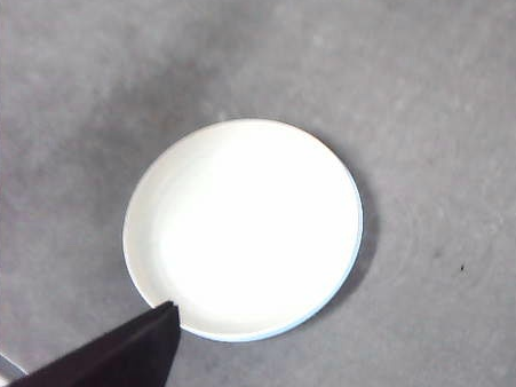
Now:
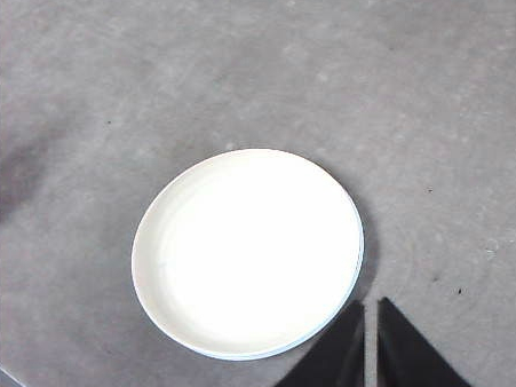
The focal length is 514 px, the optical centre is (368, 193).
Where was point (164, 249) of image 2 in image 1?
[157, 227]
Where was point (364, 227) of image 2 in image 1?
[363, 201]
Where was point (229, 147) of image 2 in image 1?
[221, 117]
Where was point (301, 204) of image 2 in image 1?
[297, 178]
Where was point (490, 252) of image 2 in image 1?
[493, 227]
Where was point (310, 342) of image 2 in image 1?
[309, 323]
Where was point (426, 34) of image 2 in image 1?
out of view
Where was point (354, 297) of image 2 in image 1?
[353, 275]
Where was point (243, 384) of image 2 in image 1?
[242, 364]
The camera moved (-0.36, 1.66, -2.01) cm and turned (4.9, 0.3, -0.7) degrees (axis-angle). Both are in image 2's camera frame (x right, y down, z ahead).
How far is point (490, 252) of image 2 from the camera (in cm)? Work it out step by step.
Match in image 1: (493, 227)
Lens distortion: small
Without the rotation = (493, 227) rotated by (-4.9, -0.3, 0.7) degrees = (491, 273)
Shift in y = 273 - 252 = 21 px
Pixels from centre = 273 - 193 = 80 px
Depth = (focal length * move down - pixels from centre * move ahead) / shift = (514 * 1.66 - 80 * (-2.01)) / 21 = (853.24 - (-160.8)) / 21 = 1014.04 / 21 = 48.3 cm
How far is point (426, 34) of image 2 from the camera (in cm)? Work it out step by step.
Match in image 1: out of view, so can't triangulate
Depth ~ 62.8 cm
